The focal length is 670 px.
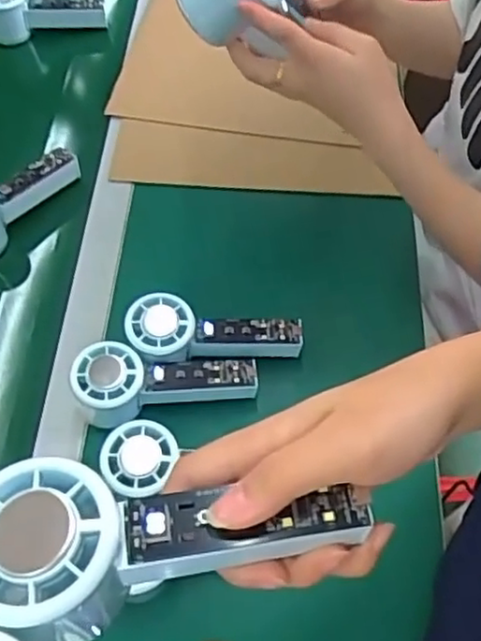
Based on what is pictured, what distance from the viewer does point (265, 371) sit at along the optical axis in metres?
0.610

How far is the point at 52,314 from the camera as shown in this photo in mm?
648

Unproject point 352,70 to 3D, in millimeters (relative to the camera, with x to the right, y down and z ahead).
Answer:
(86, -193, 502)

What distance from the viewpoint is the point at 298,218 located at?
2.365ft

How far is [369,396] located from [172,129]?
54.4cm

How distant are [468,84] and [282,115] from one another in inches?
7.70

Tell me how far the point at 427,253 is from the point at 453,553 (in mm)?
366

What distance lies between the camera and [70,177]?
698 millimetres

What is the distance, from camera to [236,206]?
0.715 meters

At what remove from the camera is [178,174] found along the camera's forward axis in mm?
781

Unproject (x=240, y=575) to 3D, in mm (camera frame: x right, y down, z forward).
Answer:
(0, 103, 276)

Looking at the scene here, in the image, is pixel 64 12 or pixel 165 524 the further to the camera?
pixel 64 12

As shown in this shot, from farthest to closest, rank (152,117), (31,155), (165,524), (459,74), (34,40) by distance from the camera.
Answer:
1. (31,155)
2. (34,40)
3. (152,117)
4. (459,74)
5. (165,524)

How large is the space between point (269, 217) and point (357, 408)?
483mm

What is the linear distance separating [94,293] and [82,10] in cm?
38.5

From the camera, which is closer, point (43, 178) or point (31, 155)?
point (43, 178)

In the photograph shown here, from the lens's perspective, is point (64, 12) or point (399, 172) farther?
point (64, 12)

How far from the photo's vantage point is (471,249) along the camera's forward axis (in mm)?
588

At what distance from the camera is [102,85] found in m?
0.923

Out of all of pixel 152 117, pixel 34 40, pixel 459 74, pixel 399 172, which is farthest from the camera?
pixel 34 40

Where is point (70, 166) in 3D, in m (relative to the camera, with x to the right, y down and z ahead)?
(-0.174, -0.159, 0.680)

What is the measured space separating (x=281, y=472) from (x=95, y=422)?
1.154ft

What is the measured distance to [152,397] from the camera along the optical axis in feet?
1.851
